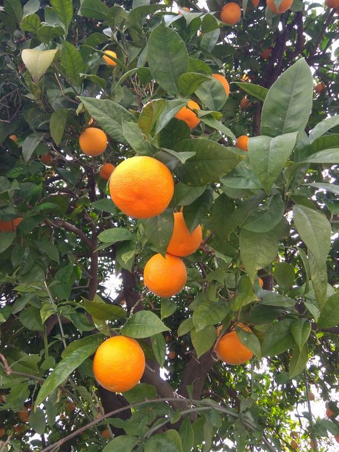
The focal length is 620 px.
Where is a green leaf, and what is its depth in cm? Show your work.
Pixel: (288, 101)
Edge pixels: (273, 136), (306, 62)
Span in the image = √((306 - 273)² + (136 - 62)²) = 81 px
True span ≈ 9.3 cm
Depth = focal length · true span / span in the image = 620 · 9.3 / 81 = 71.2 cm
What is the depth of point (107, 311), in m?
0.836
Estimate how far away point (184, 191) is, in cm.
77.0
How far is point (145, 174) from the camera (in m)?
0.689
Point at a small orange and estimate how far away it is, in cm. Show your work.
Pixel: (141, 187)
Edge pixels: (109, 180), (172, 193)
Span in the image = √((172 - 109)² + (193 - 180)²) = 64 px
True span ≈ 7.3 cm
Depth = focal length · true span / span in the image = 620 · 7.3 / 64 = 70.7 cm
